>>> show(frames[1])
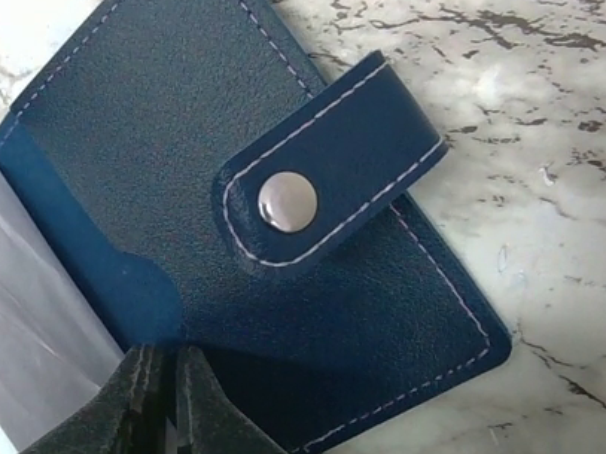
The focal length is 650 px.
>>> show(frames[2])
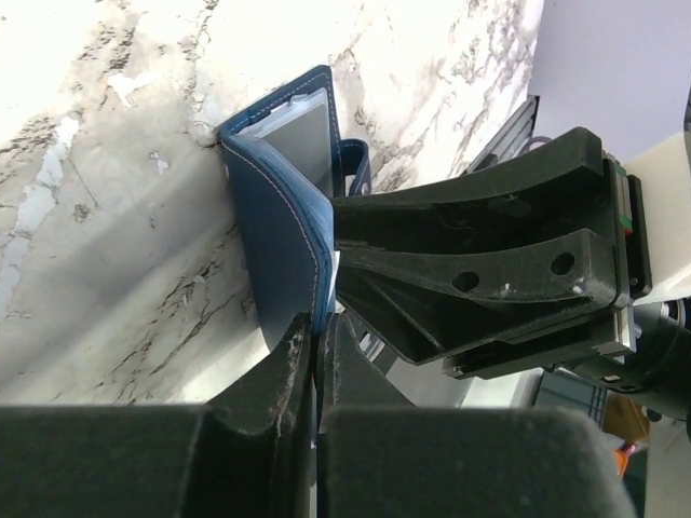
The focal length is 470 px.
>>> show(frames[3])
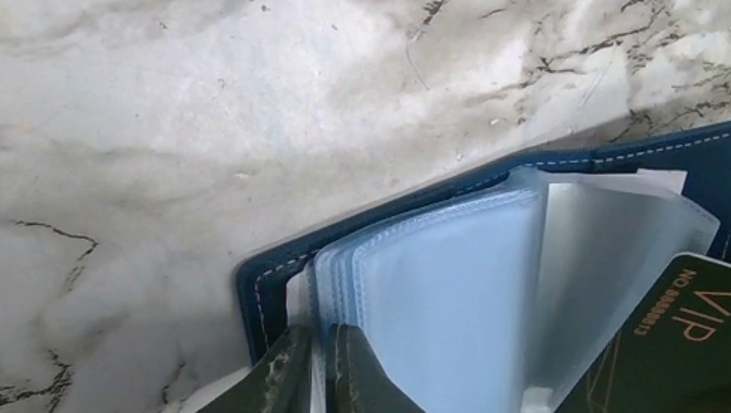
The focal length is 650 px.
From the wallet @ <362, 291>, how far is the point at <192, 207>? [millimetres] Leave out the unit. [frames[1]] 39
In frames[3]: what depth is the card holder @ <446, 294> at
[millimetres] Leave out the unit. 162
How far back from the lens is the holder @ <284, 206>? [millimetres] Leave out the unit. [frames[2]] 148
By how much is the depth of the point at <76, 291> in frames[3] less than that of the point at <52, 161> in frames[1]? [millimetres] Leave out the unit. 25
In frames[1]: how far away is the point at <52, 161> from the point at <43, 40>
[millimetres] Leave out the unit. 27
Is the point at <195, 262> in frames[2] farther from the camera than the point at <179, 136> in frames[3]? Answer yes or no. yes
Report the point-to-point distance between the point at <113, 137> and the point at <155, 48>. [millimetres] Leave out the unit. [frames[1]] 21
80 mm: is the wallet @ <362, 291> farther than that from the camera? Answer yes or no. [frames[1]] yes
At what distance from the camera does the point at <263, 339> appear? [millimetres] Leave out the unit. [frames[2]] 238
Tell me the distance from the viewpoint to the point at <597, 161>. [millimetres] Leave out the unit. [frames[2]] 161
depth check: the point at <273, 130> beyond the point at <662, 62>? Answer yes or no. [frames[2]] no
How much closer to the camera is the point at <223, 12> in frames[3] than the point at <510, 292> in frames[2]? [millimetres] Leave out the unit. 38
